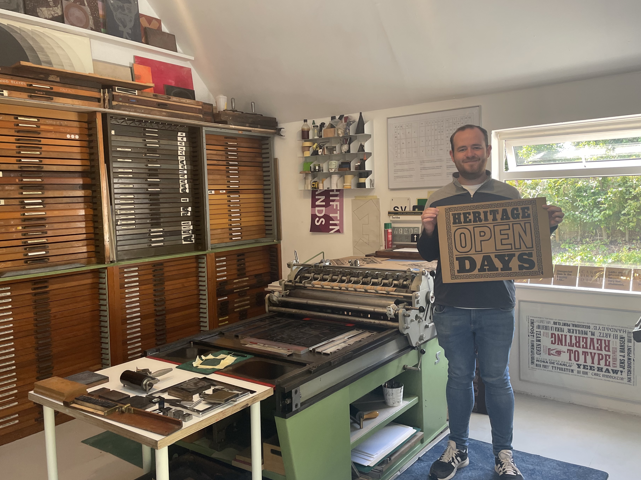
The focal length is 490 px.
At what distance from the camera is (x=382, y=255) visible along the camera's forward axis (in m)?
3.80

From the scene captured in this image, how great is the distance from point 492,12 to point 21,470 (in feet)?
12.8

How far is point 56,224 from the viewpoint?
3.38m

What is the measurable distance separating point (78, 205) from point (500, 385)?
297cm

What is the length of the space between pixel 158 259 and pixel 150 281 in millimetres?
188

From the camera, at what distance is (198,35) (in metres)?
4.31

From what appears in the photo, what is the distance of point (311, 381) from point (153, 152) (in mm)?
2607

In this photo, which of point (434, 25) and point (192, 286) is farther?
point (192, 286)

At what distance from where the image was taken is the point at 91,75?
131 inches

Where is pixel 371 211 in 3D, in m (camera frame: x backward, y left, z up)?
(-4.34, -0.45, 0.25)

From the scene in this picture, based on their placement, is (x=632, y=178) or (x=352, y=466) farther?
(x=632, y=178)

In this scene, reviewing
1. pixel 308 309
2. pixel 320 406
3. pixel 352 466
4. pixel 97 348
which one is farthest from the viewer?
pixel 97 348

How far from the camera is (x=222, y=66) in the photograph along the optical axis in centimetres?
452

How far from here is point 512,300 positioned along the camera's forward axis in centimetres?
243

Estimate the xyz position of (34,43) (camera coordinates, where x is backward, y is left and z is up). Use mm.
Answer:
(-3406, 1965, 1352)

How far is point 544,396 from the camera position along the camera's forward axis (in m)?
3.59

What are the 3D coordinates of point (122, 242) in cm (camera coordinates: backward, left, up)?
(-371, 148, -2)

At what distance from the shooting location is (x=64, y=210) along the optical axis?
3423mm

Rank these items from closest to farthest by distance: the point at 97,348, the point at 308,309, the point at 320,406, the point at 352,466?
the point at 320,406 → the point at 352,466 → the point at 308,309 → the point at 97,348

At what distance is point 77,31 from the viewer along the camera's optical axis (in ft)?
12.1

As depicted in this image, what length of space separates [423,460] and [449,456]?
22cm

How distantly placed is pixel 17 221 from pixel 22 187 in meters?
0.22
